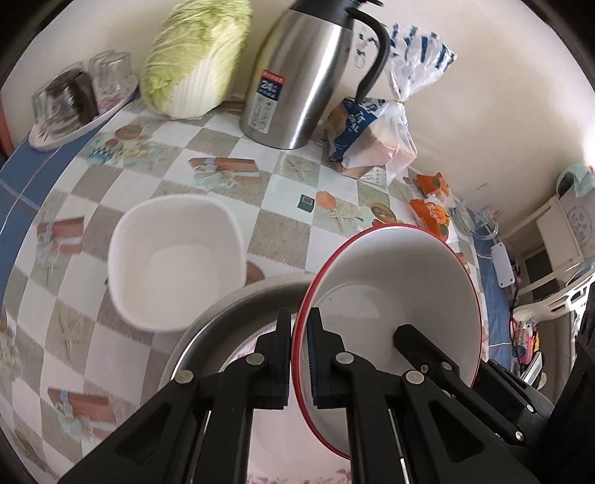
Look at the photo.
Operator: Of the spot at pixel (x=268, y=174) and the spot at pixel (x=172, y=292), which has the smaller depth?
Robot: spot at pixel (x=172, y=292)
Operator: Okay, the spot at pixel (x=477, y=146) versus the spot at pixel (x=292, y=94): which one's closer to the camera?
Robot: spot at pixel (x=292, y=94)
Operator: how far is it the spot at pixel (x=193, y=127) to the spot at pixel (x=418, y=220)
(Unit: m) Just the number.
Robot: 0.408
Operator: Which one is more distant from the lens: the spot at pixel (x=418, y=220) or the spot at pixel (x=193, y=127)?
Robot: spot at pixel (x=418, y=220)
Operator: The spot at pixel (x=399, y=330) — depth, in m? Just the number.
Robot: 0.137
Operator: Please compute the straight-line distance between the spot at pixel (x=477, y=146) and the spot at pixel (x=399, y=330). (Unit: m) Just the number.
Robot: 0.515
Operator: Please compute the straight-line distance between the spot at pixel (x=268, y=174) and the spot at pixel (x=172, y=292). (Unit: m) Just the number.
Robot: 0.195
